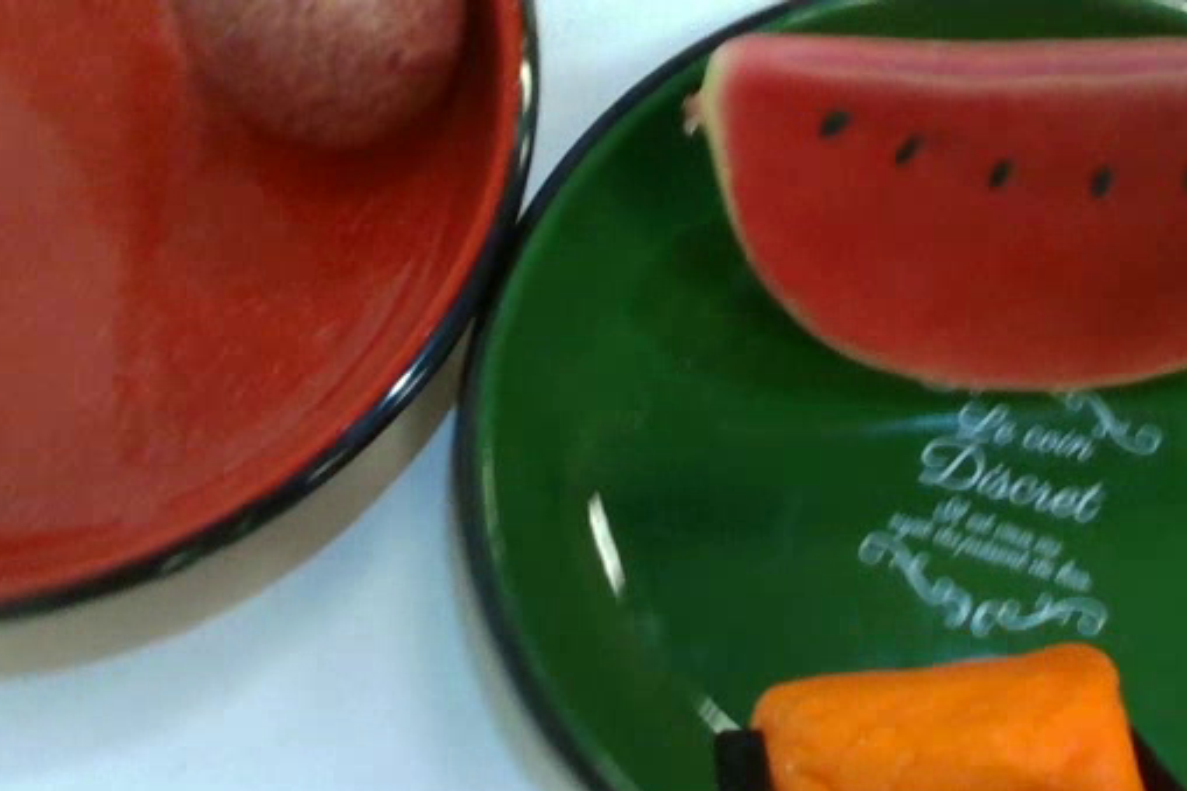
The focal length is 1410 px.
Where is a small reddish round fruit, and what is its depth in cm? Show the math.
Location: (322, 71)
Opposite edges: (204, 74), (448, 74)
Apparent size = 448 - 204 = 244 px
True size: about 5.2 cm
Distance from the camera = focal length * true size / apparent size = 1410 * 5.2 / 244 = 30.0 cm
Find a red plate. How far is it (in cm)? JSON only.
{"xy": [183, 304], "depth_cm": 32.3}
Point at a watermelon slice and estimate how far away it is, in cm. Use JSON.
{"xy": [1083, 211], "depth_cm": 26.0}
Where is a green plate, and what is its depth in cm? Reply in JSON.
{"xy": [714, 512], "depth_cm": 30.4}
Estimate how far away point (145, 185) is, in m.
0.332
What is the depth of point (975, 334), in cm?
28.9
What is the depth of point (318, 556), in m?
0.309
